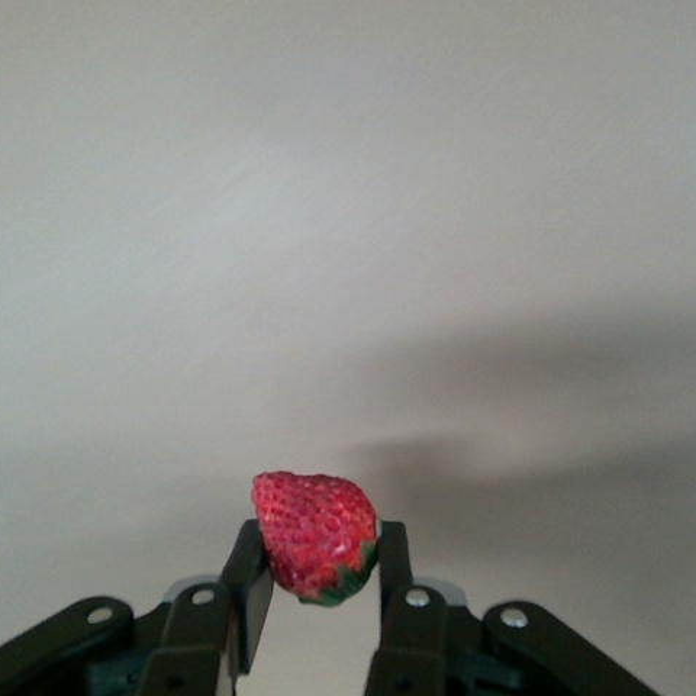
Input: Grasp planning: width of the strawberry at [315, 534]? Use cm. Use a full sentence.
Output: Width-wise, the strawberry at [315, 534] comes in at 2.9 centimetres.
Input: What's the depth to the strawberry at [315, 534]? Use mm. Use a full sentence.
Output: The strawberry at [315, 534] is at a depth of 135 millimetres.
